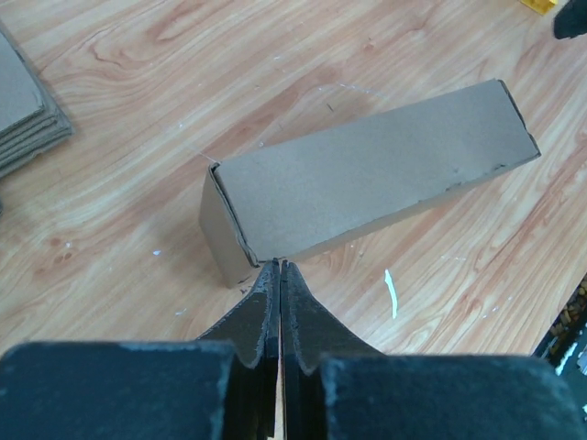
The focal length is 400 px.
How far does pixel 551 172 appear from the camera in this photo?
0.349 meters

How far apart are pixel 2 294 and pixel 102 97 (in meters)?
0.136

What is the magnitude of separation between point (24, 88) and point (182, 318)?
15.4 cm

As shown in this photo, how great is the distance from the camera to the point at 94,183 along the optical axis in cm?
24.5

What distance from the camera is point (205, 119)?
10.86 inches

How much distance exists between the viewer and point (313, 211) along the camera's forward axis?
176mm

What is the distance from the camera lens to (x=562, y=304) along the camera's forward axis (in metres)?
0.317

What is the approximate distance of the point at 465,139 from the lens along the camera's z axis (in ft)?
0.678

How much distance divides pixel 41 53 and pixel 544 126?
0.408m

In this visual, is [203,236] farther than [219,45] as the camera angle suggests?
No

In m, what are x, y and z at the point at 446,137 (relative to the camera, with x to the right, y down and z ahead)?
(0.078, -0.042, 0.204)

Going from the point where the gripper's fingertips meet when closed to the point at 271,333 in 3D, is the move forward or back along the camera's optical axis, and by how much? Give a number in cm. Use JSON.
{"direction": "back", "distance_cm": 6.7}

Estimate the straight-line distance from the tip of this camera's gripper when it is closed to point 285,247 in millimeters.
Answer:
21

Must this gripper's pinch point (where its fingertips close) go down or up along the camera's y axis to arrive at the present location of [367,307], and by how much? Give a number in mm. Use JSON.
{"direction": "down", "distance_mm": 41}

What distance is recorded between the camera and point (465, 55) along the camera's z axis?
35.7 centimetres

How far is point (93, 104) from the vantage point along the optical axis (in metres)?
0.258

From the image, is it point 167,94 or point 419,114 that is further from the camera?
point 167,94

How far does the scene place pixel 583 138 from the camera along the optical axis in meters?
0.371

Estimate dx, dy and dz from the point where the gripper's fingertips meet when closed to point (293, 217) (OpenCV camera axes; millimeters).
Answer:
(5, -20, 24)

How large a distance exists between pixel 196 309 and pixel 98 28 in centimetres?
20.5

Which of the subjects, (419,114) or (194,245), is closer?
(419,114)

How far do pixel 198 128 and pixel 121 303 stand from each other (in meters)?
0.125

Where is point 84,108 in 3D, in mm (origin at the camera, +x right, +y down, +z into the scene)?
(-137, -73, 255)

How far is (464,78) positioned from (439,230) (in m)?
0.145

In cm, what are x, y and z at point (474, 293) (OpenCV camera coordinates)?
(13.5, 5.5, 29.8)

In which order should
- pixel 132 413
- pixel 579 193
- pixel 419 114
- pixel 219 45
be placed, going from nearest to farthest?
1. pixel 132 413
2. pixel 419 114
3. pixel 219 45
4. pixel 579 193

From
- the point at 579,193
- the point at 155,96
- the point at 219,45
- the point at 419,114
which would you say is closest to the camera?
the point at 419,114
